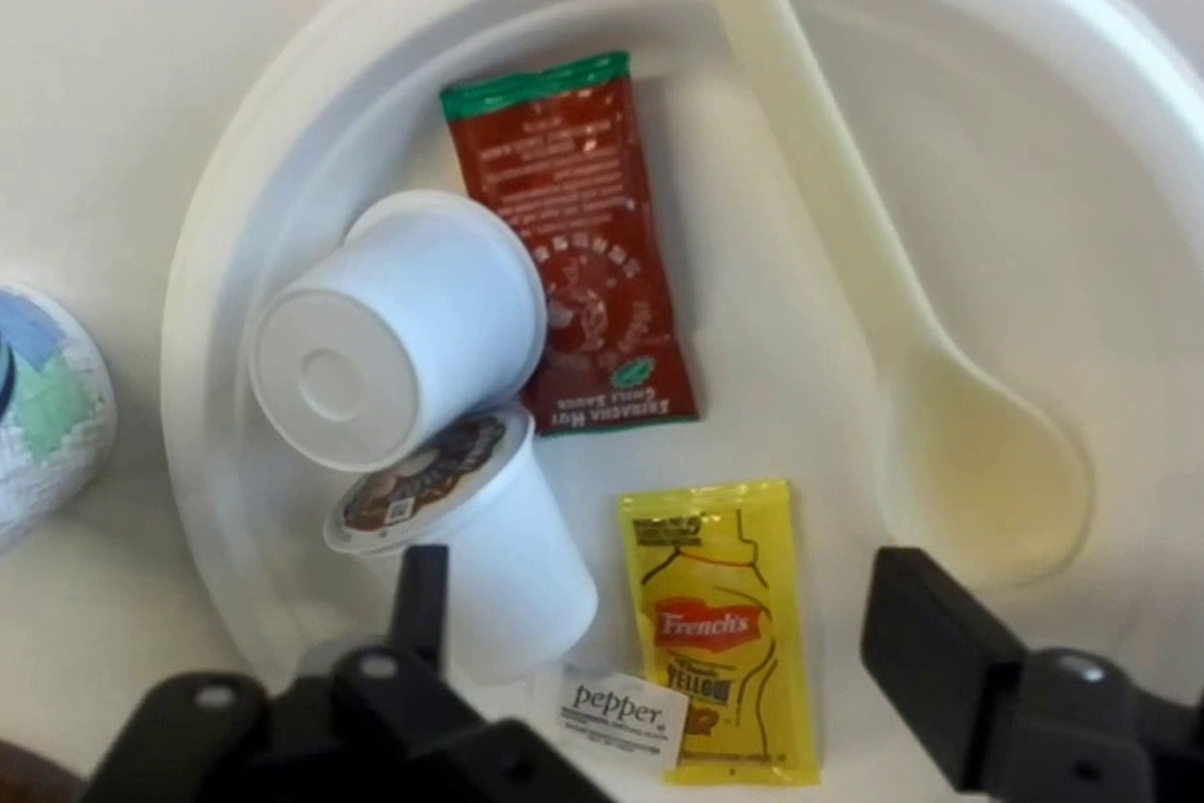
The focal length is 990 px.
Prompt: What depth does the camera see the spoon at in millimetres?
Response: 201

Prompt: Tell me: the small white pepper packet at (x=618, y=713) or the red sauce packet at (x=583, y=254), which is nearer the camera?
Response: red sauce packet

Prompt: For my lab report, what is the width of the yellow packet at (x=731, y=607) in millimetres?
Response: 38

